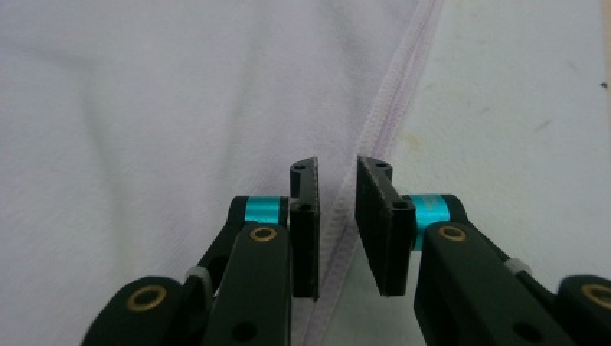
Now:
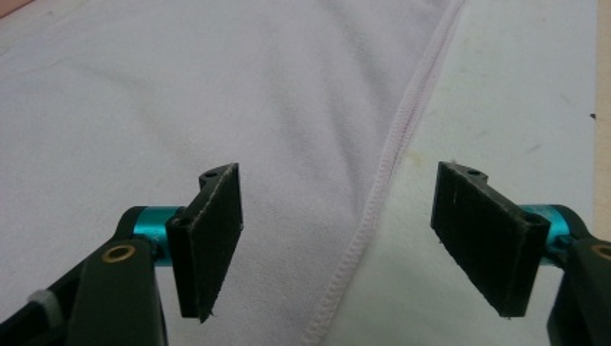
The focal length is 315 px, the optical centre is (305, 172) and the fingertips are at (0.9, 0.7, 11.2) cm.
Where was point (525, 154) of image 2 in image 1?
[534, 132]
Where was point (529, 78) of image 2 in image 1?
[532, 44]
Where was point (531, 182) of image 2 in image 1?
[542, 164]
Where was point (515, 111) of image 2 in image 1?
[519, 83]
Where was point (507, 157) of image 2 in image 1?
[515, 136]
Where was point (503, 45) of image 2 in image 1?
[501, 7]
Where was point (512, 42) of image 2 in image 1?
[510, 4]
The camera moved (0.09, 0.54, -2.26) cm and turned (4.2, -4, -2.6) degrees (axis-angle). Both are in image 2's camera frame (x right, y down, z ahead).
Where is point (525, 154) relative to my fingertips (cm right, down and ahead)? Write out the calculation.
Match in image 1: (534, 132)
Lens distortion: small
Corrected for the turn = (534, 132) rotated by (-4.2, 4, 2.6) degrees = (569, 165)
Shift in x = 569 - 525 = 44 px
Pixels from centre = 569 - 305 = 264 px
Depth = (focal length · move right - pixels from centre · move ahead) / shift = (315 · 0.09 - 264 · (-2.26)) / 44 = (28.35 - (-596.64)) / 44 = 624.99 / 44 = 14.2 cm
Right of the camera ≈ 10.1 cm
Down from the camera ≈ -0.8 cm
From the fingertips = (right, down, depth) - fingertips = (10.1, -0.8, 14.2) - (0.9, 0.7, 11.2) = (9.2, -1.5, 3.0) cm
Between the fingers? no
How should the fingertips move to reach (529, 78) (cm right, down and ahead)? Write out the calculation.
Match in image 1: (532, 44)
Lens distortion: small
Corrected for the turn = (532, 44) rotated by (-4.2, 4, 2.6) degrees = (566, 75)
Shift in x = 566 - 529 = 37 px
Pixels from centre = 566 - 305 = 261 px
Depth = (focal length · move right - pixels from centre · move ahead) / shift = (315 · 0.09 - 261 · (-2.26)) / 37 = (28.35 - (-589.86)) / 37 = 618.21 / 37 = 16.7 cm
Right of the camera ≈ 12.1 cm
Down from the camera ≈ -5.1 cm
From the fingertips = (right, down, depth) - fingertips = (12.1, -5.1, 16.7) - (0.9, 0.7, 11.2) = (11.2, -5.8, 5.5) cm
Between the fingers? no
